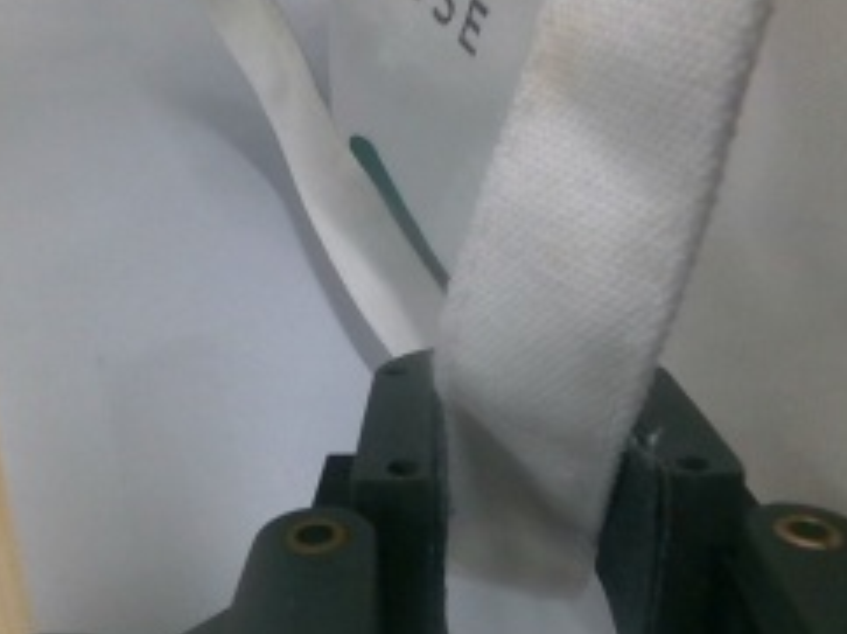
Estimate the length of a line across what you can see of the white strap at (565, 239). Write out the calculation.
True size ≈ 2.3 cm
Opposite edges: (476, 210), (683, 278)
Apparent size = √((683 - 476)² + (278 - 210)²) = 218 px
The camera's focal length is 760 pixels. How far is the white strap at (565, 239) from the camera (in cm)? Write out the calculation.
Depth = focal length × true size / apparent size = 760 × 2.3 / 218 = 8.0 cm
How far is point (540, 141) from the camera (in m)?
0.08
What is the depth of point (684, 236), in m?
0.07
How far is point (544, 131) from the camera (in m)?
0.08
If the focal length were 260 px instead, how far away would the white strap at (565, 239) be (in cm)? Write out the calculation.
Depth = focal length × true size / apparent size = 260 × 2.3 / 218 = 2.7 cm
